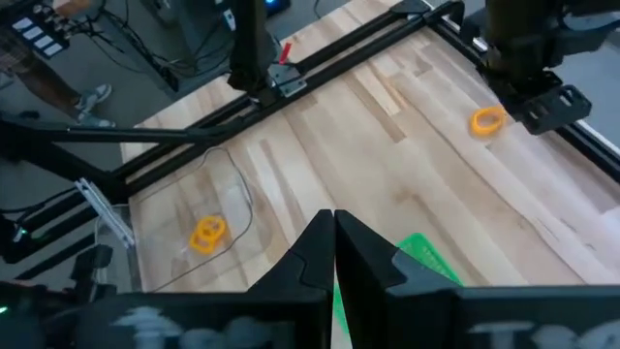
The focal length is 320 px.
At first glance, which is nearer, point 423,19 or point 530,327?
point 530,327

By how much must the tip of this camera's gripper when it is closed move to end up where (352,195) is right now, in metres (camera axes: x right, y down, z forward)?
(0.062, 0.019, 0.411)

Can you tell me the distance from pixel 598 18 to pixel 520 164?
0.233 metres

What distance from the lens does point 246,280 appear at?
1.657 ft

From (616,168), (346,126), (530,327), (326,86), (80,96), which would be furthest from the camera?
(80,96)

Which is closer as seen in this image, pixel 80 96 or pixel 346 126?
pixel 346 126

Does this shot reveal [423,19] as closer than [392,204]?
No

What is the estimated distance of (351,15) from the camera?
2.322 feet

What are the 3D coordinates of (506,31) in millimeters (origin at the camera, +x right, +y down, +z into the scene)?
(193, -138, 305)

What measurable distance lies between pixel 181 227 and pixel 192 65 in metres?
1.411

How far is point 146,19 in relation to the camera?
227.8 cm

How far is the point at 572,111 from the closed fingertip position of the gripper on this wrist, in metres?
0.326

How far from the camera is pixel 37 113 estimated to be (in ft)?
7.384

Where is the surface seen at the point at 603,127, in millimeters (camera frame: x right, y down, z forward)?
(464, -71, 491)

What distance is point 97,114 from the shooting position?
6.800ft

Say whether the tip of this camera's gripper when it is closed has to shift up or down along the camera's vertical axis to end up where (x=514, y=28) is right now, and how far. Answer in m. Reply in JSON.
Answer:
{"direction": "up", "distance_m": 0.156}

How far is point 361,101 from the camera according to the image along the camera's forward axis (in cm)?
59.8

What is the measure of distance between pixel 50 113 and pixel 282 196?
8.123 feet

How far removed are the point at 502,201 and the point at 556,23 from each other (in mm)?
247

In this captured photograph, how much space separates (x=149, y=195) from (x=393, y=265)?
26.02 inches

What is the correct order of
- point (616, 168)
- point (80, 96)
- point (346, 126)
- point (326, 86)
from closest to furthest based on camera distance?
point (616, 168) < point (346, 126) < point (326, 86) < point (80, 96)

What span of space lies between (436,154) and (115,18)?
1.426 metres

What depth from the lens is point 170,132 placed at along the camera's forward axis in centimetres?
58.0

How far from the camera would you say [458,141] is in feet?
1.676

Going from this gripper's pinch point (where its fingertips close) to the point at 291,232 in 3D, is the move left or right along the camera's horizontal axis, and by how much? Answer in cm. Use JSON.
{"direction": "left", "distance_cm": 3.8}

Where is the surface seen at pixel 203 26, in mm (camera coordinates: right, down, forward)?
(-607, -853, 1837)

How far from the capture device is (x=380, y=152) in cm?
54.0
